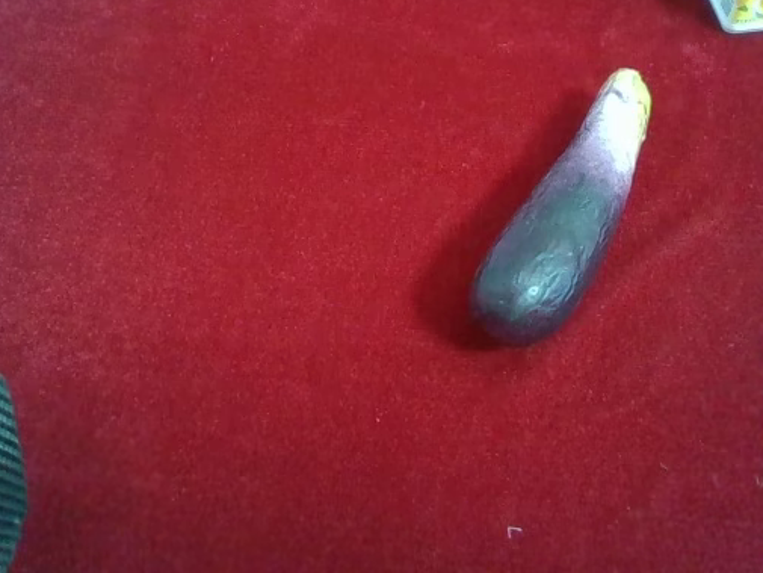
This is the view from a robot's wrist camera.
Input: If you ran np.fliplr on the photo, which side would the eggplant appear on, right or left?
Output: left
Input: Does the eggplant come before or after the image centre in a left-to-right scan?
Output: after
